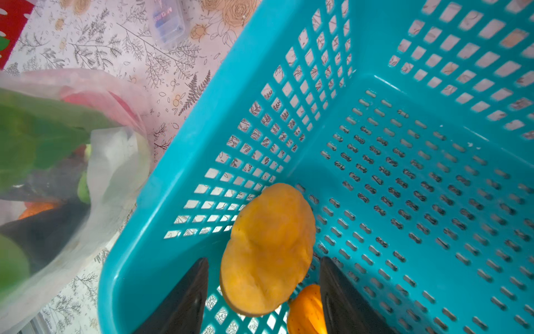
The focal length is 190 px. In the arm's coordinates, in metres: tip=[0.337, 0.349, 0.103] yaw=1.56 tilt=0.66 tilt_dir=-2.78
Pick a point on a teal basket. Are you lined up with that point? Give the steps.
Teal basket: at (366, 102)
Where the gripper would land if lowered vertically: (272, 254)
Error right in the image ≈ 0.074 m
Error up in the image ≈ 0.109 m
Image right, in the arm's axes = (cos(yaw), sin(yaw)) = (cos(1.56), sin(1.56)) = (0.011, 1.000)
Image up, in the arm's axes = (-sin(yaw), cos(yaw)) = (-1.000, 0.011)
Move = error right · image right + error up · image up = 0.074 · (0.011, 1.000) + 0.109 · (-1.000, 0.011) = (-0.108, 0.075) m
Goal = tip + move = (0.337, 0.349) + (-0.108, 0.075) = (0.229, 0.424) m
Length of the move = √((-0.108)² + 0.075²) = 0.131 m
Lined up (within 0.02 m)? 0.131 ≥ 0.02, so no
